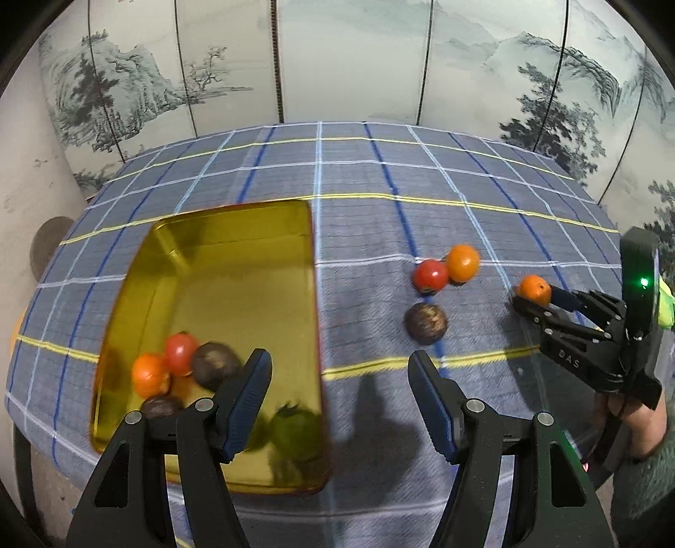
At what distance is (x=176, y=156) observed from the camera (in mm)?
441

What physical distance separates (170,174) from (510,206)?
0.60 m

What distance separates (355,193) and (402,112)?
2.258ft

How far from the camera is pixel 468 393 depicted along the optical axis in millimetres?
173

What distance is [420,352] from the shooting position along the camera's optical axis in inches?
4.33

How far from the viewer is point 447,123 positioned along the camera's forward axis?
2.469 feet

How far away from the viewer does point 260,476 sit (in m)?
0.14

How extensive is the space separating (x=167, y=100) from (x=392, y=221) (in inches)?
46.97

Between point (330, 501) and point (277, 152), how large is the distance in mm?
480

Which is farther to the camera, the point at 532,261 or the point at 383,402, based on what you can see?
the point at 532,261

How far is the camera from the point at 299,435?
0.13 m

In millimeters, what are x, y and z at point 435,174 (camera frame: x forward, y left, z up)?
(367, -155, 177)

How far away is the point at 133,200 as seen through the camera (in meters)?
0.34

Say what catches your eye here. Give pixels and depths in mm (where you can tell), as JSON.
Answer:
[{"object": "tangerine", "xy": [150, 375], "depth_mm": 143}, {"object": "tomato", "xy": [180, 353], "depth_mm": 162}, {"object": "gold toffee tin", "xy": [220, 261], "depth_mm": 249}, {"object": "blue checked cloth", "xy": [380, 177], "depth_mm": 351}, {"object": "painted folding screen", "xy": [338, 59]}]

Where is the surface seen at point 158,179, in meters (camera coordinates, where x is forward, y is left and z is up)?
(0.378, 0.345, 0.202)

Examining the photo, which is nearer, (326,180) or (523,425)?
(523,425)

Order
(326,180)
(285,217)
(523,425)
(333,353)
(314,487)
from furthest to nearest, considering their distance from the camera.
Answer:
(326,180) > (285,217) > (333,353) > (314,487) > (523,425)

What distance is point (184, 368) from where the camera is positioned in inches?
6.40
